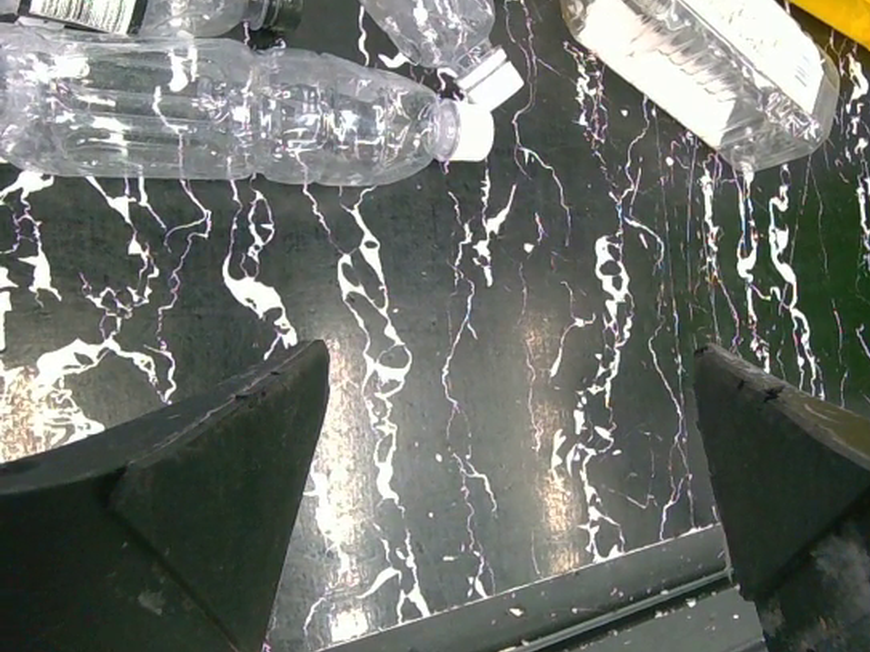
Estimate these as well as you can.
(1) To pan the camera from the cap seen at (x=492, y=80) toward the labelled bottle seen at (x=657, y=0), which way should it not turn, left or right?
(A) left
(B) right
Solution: A
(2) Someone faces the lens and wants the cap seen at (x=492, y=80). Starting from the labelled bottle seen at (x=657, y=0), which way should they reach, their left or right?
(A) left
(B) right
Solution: B
